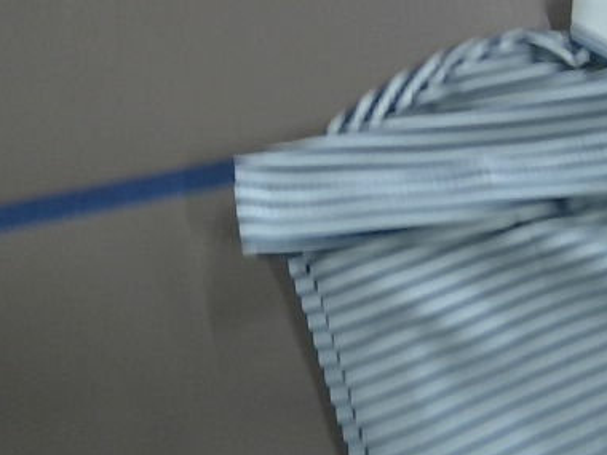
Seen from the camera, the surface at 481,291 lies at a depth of ten inches.
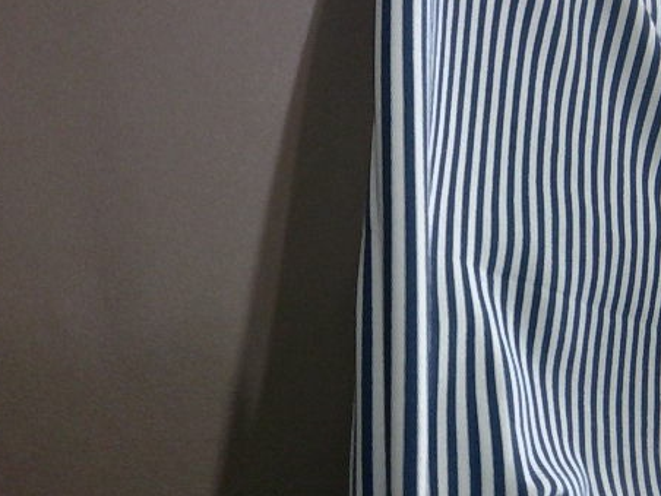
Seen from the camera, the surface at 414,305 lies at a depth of eight inches.
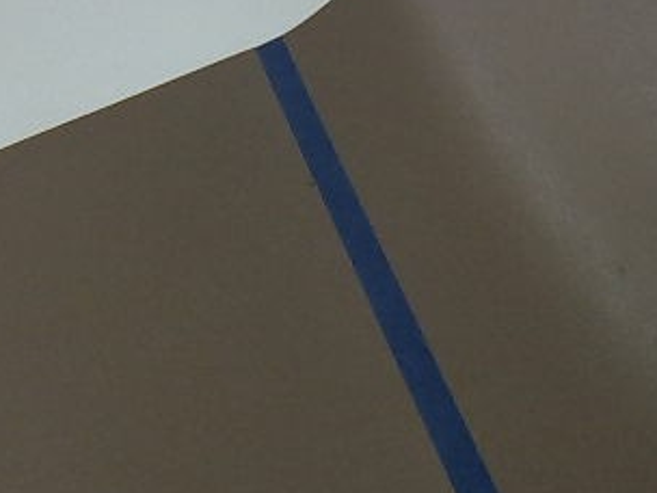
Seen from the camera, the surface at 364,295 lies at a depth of twelve inches.
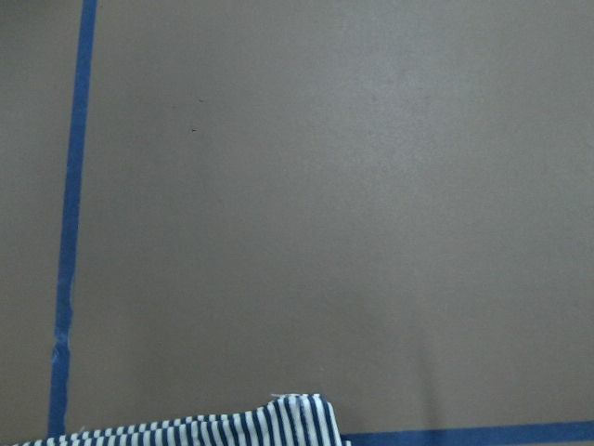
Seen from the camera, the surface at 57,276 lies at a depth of ten inches.
